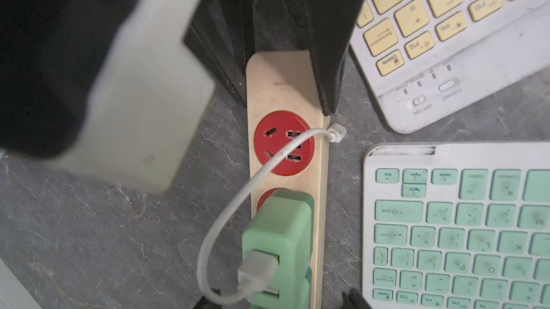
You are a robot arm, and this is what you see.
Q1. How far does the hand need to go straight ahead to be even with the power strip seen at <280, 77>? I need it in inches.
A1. Approximately 3.2 inches

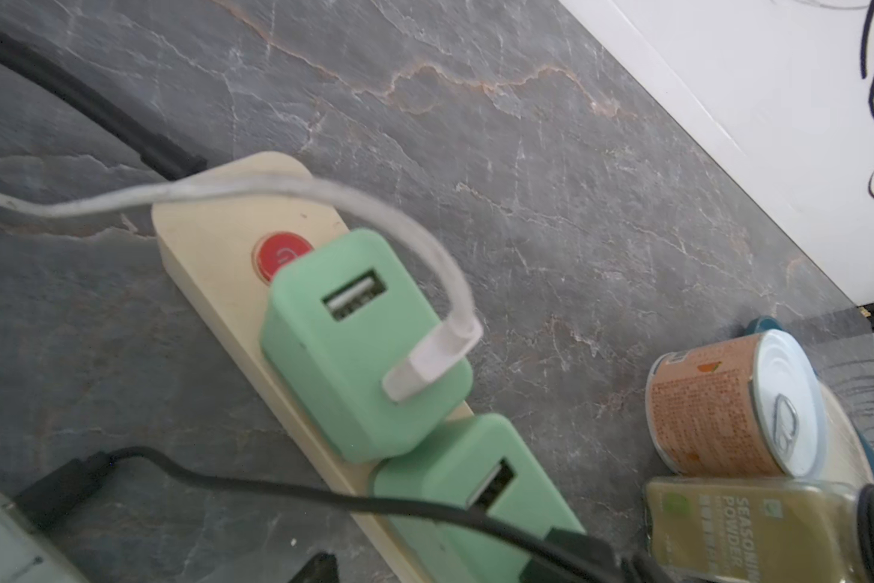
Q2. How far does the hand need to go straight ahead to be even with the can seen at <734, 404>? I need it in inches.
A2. Approximately 4.0 inches

